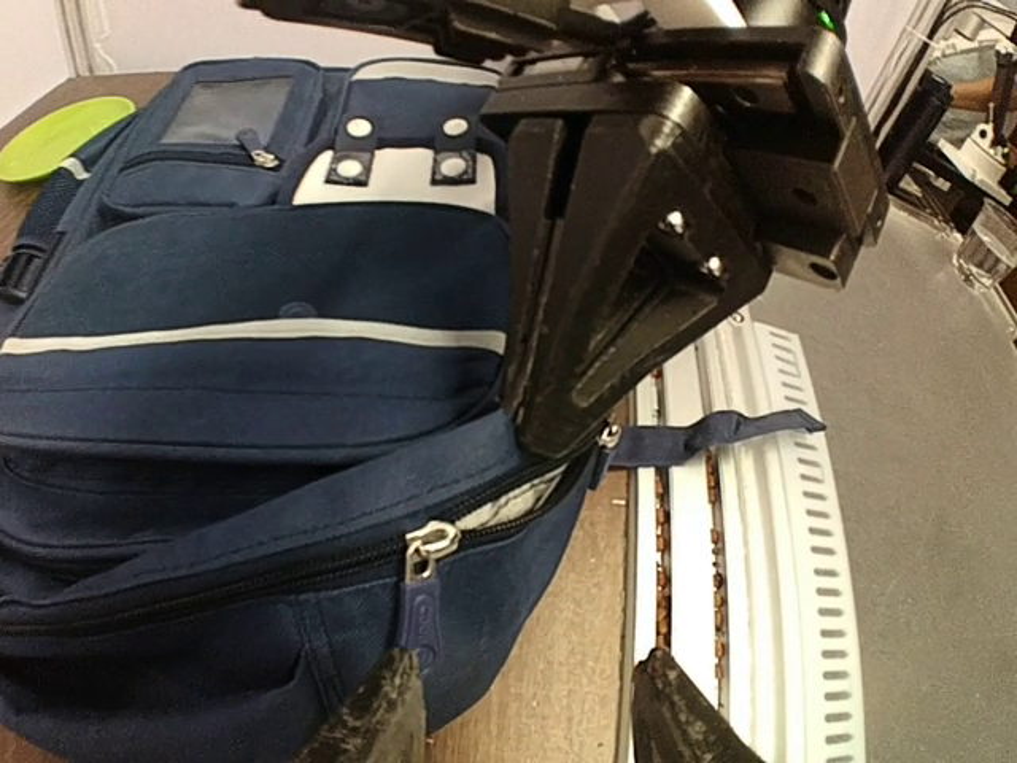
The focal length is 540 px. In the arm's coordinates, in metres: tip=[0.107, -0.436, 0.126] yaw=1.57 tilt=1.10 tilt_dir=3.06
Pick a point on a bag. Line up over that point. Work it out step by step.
Bag: at (256, 425)
Going straight down, the gripper lands at: (478, 714)
Error right in the image ~ -0.079 m
Error up in the image ~ 0.069 m
Image right, in the arm's axes = (cos(yaw), sin(yaw)) = (cos(1.57), sin(1.57)) = (0.001, 1.000)
Image up, in the arm's axes = (-sin(yaw), cos(yaw)) = (-1.000, 0.001)
Move = error right * image right + error up * image up = -0.079 * (0.001, 1.000) + 0.069 * (-1.000, 0.001) = (-0.069, -0.079) m
New position = tip + move = (0.107, -0.436) + (-0.069, -0.079) = (0.038, -0.515) m
Length of the move = sqrt((-0.069)**2 + (-0.079)**2) = 0.105 m
Lined up before the move (within 0.02 m)? 0.105 >= 0.02, so no
